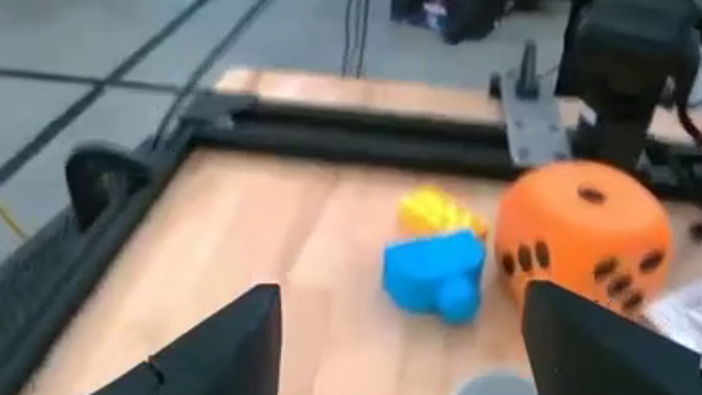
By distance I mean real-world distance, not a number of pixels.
Prompt: Say how far pixel (382, 171) is from pixel (242, 50).
Response: Approximately 2.568 m

Prompt: So which is further, pixel (242, 50) or pixel (574, 373)?
Response: Pixel (242, 50)

Prompt: How far is pixel (12, 78) to pixel (163, 327)?
Response: Approximately 2.683 m

Prompt: Find the distance between pixel (12, 78) and the camera.
Response: Approximately 2.615 m

Prompt: the depth at pixel (310, 27)?
Response: Approximately 3.200 m

Prompt: I need the actual distance from pixel (574, 373) to pixel (623, 103), not the on-screen one.
Response: Approximately 0.453 m

